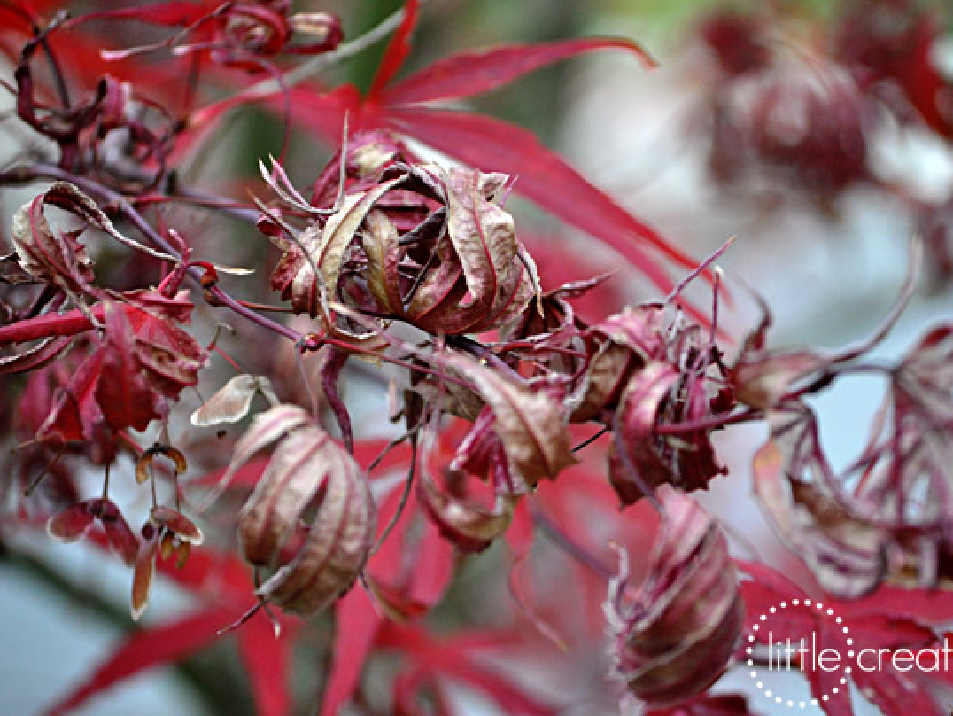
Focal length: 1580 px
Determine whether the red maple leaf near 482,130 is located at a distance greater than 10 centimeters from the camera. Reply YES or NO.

YES.

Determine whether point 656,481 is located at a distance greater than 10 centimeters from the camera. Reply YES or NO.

YES.

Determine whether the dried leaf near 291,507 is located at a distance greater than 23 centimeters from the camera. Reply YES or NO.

NO.

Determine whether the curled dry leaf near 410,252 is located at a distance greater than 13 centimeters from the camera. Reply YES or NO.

YES.

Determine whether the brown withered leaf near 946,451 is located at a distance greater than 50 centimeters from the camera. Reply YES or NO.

NO.

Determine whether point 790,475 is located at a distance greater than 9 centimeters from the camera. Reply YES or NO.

YES.

